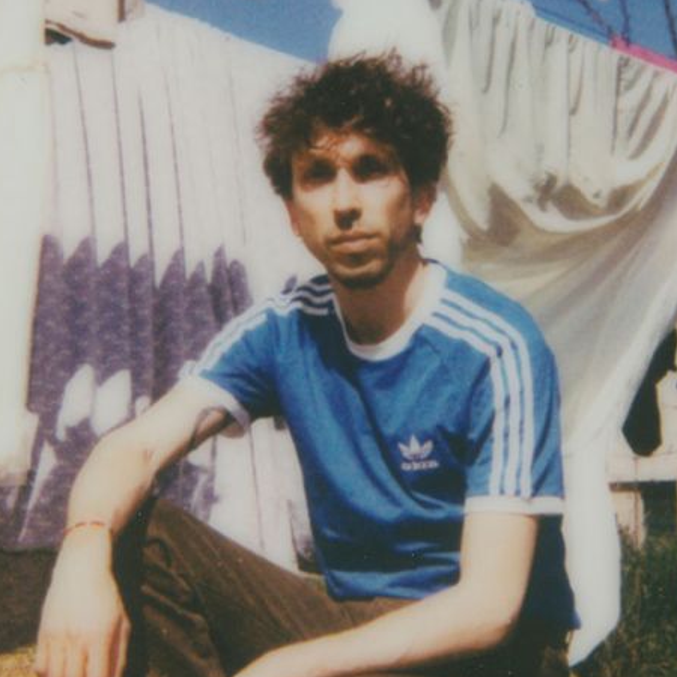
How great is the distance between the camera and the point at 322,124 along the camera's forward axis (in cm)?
211

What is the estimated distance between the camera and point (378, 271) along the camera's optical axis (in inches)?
78.8

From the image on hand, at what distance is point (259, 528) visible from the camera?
9.82ft

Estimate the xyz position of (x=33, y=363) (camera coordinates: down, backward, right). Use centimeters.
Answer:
(6, -267, -70)

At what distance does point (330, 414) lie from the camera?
2060mm

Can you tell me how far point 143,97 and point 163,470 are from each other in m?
1.29

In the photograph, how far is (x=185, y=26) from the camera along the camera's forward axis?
311 centimetres

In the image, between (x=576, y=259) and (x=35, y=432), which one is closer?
(x=35, y=432)

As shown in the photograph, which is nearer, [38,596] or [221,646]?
[221,646]

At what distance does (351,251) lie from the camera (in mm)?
2004

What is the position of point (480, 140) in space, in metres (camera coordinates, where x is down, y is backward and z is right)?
(-0.59, -3.39, 0.42)

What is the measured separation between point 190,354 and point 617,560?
4.09 ft

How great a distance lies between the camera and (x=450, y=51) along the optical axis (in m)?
3.33

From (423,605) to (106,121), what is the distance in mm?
1666

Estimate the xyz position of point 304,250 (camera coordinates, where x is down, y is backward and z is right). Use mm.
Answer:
(-245, -3183, -93)

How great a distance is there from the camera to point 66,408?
8.85ft

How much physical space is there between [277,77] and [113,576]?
1.71m

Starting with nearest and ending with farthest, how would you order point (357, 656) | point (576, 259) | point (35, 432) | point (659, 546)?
1. point (357, 656)
2. point (35, 432)
3. point (576, 259)
4. point (659, 546)

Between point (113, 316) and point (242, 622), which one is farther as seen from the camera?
point (113, 316)

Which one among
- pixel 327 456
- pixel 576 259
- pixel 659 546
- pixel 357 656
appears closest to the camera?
pixel 357 656

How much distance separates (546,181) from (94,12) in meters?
1.56

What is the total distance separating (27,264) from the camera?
2.55 metres

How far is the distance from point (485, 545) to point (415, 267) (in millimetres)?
550
